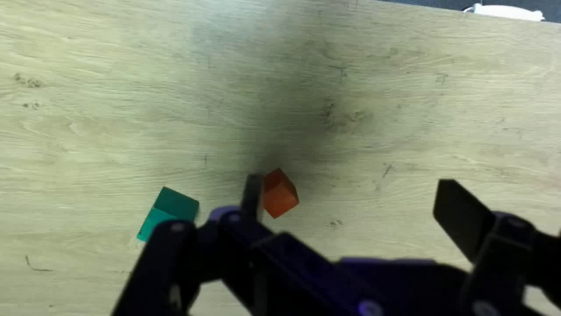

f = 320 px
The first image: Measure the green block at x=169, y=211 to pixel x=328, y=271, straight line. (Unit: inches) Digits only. 13.5
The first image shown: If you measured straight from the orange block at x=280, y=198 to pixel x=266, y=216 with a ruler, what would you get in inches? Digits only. 2.4
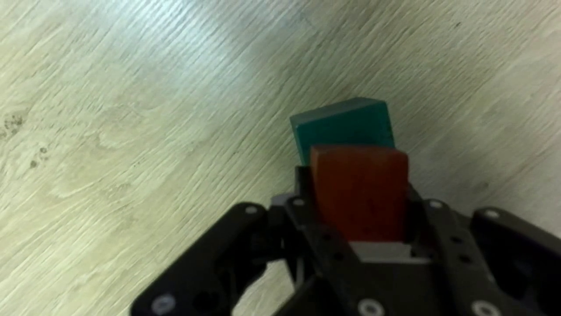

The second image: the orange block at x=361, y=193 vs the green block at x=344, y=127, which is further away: green block
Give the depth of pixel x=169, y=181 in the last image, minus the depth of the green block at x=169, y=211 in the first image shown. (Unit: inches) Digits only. -6.4
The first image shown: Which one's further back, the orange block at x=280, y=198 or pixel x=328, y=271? orange block at x=280, y=198
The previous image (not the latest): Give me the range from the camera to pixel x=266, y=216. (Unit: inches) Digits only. 17.5
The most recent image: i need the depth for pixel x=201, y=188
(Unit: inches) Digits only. 9.1
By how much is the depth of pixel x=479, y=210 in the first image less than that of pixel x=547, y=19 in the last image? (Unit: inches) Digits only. 3.5
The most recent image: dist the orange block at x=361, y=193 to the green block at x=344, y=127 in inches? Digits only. 1.7
